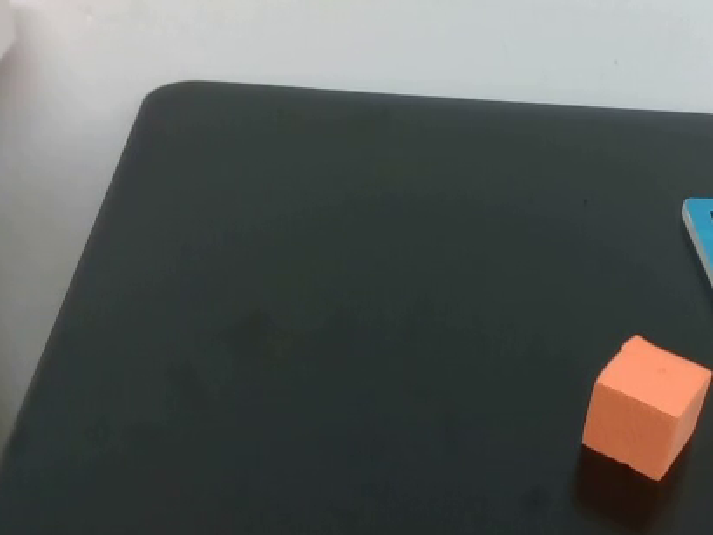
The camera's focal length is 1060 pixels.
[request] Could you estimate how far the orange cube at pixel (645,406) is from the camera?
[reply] 38.0 cm.
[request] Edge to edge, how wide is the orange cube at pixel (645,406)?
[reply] 4.1 cm.
